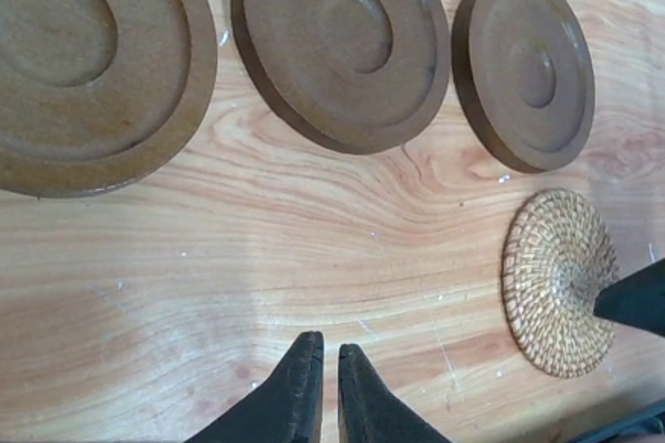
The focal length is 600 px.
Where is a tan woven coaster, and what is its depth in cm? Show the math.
Pixel: (559, 254)
Endpoints: (560, 189), (560, 376)
Size in pixels = 376 − 189 = 187 px
Physical size ≈ 10.6 cm
Depth = focal length × physical size ÷ size in pixels = 600 × 10.6 ÷ 187 = 34.0 cm
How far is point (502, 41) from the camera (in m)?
0.308
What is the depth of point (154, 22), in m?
0.204
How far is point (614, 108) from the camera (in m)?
0.381
